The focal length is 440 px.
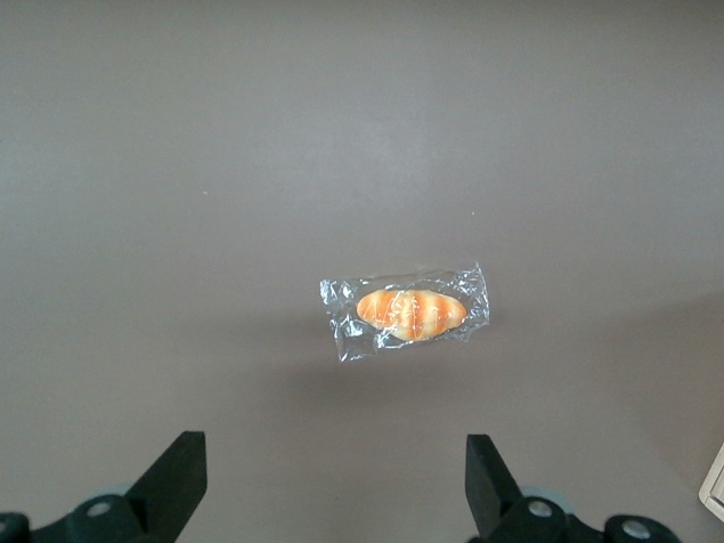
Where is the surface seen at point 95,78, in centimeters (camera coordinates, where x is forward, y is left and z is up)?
(52.9, 31.8, 23.0)

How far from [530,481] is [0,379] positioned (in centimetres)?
71.7

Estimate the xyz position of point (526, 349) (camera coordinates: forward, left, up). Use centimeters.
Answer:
(56.9, -21.3, -10.1)

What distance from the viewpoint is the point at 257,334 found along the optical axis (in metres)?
0.568

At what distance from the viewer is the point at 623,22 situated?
51.8cm

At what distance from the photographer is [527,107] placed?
1.740ft

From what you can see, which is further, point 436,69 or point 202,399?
point 202,399

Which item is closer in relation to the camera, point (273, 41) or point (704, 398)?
point (273, 41)

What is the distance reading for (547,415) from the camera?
580 millimetres

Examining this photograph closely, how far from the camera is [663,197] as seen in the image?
1.786ft

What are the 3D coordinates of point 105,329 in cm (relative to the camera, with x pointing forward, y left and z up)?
(56.9, 33.1, -7.4)

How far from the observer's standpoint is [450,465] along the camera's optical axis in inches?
23.11

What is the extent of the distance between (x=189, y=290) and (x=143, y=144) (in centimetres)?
18.6

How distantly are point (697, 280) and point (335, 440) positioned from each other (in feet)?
1.677

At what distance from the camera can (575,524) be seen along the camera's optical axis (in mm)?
99

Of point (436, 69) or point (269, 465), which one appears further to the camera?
point (269, 465)

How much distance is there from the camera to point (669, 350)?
1.867 feet

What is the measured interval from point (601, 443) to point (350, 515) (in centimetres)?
35.2

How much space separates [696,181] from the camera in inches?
21.33

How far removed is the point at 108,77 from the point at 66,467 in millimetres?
508

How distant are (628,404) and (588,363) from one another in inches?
3.17
